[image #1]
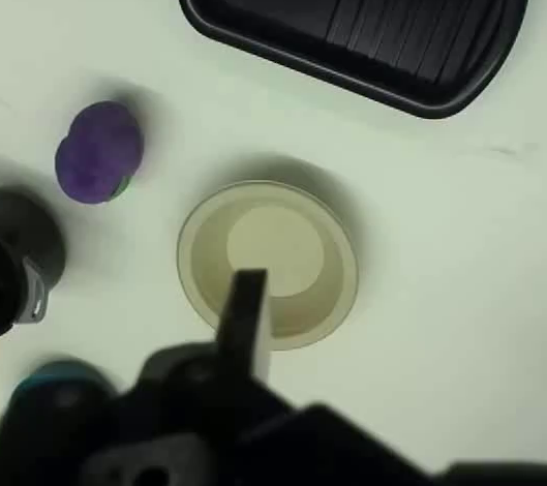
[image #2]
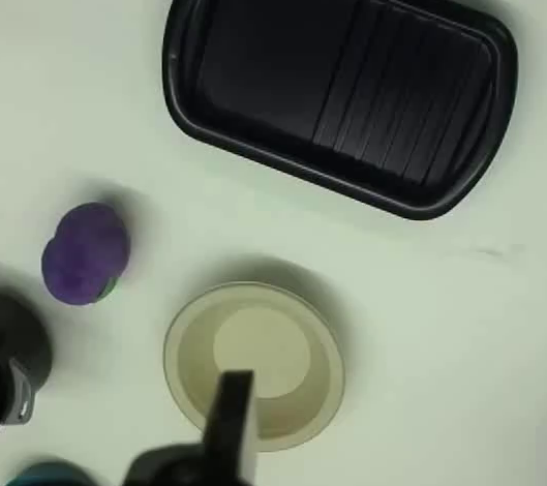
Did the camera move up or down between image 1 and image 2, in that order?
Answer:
up
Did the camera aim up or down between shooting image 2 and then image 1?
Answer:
down
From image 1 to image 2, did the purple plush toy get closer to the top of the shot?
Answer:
no
